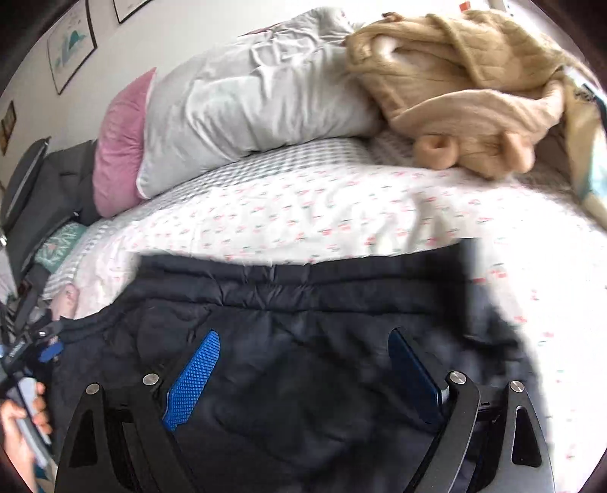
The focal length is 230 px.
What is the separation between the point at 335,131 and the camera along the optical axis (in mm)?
554

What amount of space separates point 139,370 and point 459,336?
0.34 meters

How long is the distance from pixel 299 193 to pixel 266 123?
0.986ft

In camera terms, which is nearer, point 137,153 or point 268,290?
point 268,290

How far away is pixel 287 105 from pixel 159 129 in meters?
0.42

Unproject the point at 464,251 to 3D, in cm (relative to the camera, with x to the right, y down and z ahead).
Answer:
(15.6, -1.1, 19.3)

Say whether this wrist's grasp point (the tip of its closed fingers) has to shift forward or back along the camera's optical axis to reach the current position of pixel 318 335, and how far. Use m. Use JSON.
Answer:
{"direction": "forward", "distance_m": 0.081}

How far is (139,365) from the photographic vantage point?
217mm

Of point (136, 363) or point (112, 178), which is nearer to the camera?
point (136, 363)

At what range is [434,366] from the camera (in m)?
0.07

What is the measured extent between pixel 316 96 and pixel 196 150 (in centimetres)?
36.0

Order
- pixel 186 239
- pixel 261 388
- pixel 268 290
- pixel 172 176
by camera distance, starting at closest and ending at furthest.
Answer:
1. pixel 261 388
2. pixel 268 290
3. pixel 186 239
4. pixel 172 176

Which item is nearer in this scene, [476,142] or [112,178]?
[476,142]

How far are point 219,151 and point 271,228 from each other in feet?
1.30

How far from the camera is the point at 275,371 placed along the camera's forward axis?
7.79 inches

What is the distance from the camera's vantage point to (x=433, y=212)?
0.909 feet

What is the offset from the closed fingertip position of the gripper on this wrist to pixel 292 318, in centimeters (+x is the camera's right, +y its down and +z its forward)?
(-1.4, 2.0, 10.3)

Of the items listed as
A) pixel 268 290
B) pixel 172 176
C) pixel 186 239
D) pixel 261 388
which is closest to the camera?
pixel 261 388

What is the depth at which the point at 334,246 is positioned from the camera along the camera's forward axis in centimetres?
30.0

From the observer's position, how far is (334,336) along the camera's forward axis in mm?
204

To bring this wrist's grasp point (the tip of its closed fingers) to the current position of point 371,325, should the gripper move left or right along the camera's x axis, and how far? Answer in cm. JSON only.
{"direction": "right", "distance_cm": 5.7}

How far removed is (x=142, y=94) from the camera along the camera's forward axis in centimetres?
54.9

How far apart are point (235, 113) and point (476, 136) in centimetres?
54.1

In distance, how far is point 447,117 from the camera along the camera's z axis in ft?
0.98

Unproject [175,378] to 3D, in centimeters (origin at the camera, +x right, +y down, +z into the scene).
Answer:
(-4.6, 4.2, 6.7)

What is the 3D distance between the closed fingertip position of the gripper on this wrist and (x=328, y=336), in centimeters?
8.4

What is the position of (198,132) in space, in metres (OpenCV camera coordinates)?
(-0.292, -0.356, 0.521)
